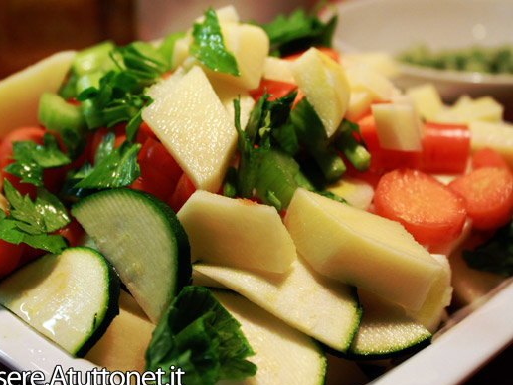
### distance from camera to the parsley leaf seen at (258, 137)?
24.7 centimetres

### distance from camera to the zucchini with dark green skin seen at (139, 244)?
22.7 centimetres

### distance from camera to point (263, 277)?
22.6 centimetres

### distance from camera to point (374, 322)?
23.0 centimetres

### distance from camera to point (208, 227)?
22.7 centimetres

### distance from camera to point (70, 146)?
27.2 centimetres

